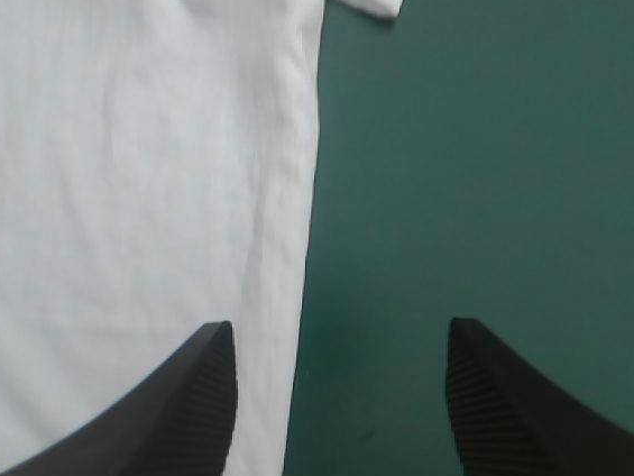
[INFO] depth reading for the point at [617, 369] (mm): 307
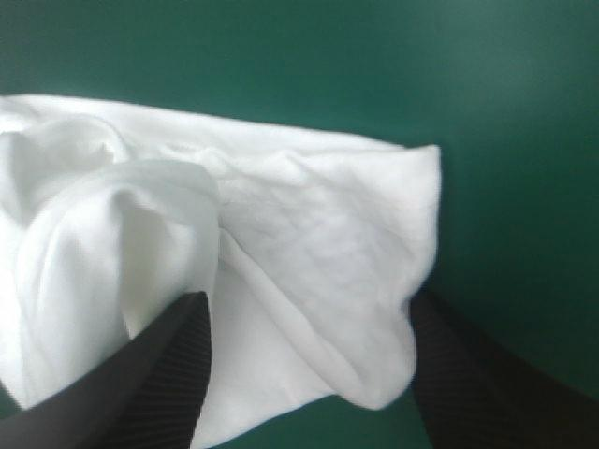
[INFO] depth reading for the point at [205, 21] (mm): 123
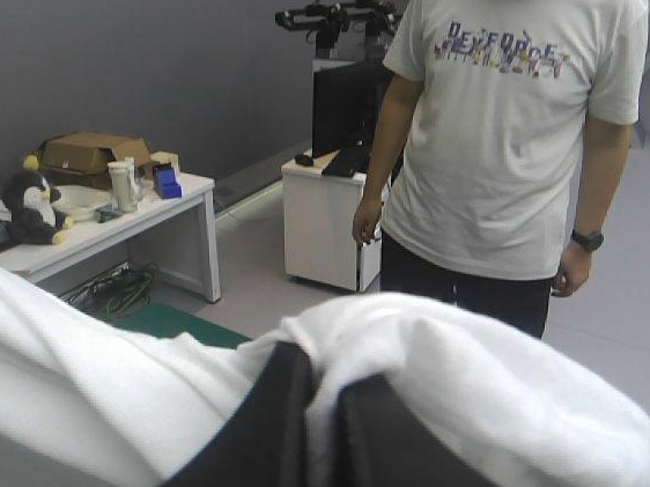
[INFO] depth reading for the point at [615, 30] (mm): 954
